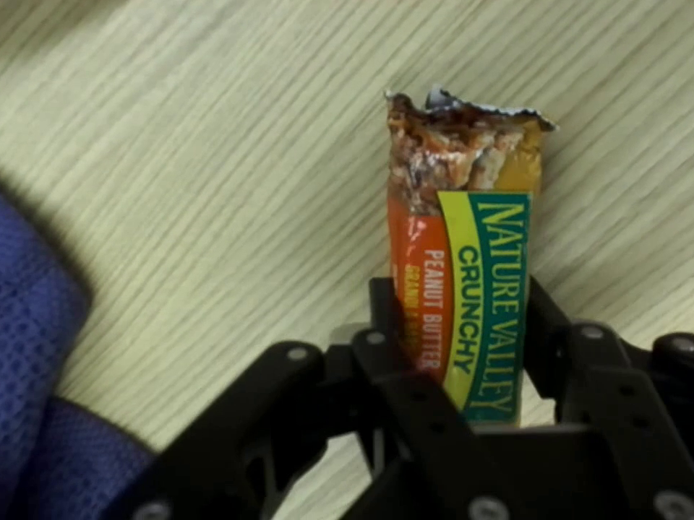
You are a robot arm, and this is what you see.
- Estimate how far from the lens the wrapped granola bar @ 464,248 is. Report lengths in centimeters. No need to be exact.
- 14 centimeters
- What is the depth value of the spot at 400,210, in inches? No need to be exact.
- 6 inches
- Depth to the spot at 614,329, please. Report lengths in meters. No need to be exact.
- 0.17 meters
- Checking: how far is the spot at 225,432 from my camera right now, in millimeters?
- 96 millimeters
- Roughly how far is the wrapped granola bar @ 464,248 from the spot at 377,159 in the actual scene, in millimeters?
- 46 millimeters
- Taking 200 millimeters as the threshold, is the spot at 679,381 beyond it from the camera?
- no
